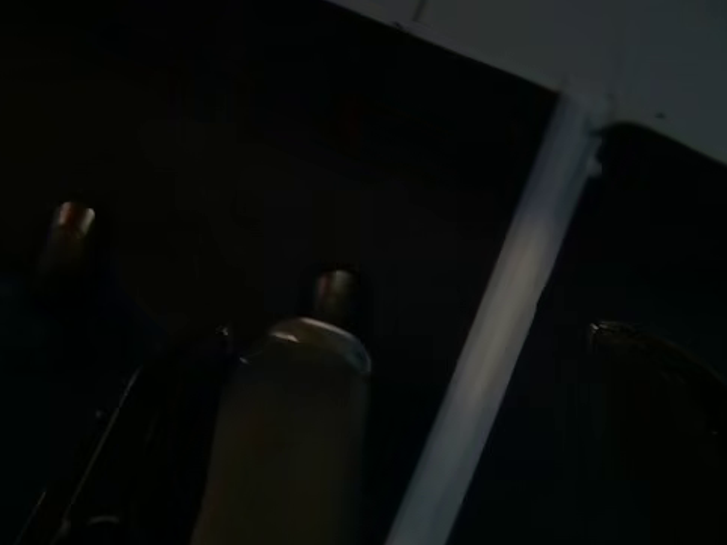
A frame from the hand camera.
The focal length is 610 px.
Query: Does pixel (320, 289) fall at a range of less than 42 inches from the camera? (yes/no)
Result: Yes
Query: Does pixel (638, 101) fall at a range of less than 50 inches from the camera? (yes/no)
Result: Yes
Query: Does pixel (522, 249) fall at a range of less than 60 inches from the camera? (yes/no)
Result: Yes
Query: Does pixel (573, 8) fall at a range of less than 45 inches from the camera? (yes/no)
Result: Yes
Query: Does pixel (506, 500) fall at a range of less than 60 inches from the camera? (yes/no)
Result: Yes
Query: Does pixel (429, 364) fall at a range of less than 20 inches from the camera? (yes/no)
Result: No
